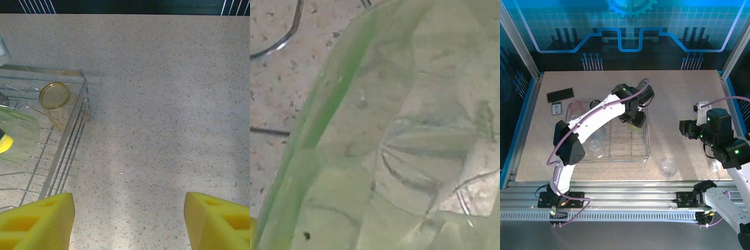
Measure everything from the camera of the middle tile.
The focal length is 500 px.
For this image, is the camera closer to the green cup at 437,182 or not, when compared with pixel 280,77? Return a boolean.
True
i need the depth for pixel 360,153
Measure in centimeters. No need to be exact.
It's roughly 8 cm from the lens.
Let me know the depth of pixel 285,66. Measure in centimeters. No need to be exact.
About 25 cm.
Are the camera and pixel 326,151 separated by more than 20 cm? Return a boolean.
False
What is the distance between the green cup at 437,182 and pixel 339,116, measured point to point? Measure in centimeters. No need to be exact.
Somewhere around 2 cm.
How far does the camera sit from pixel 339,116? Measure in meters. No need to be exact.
Its depth is about 0.09 m.
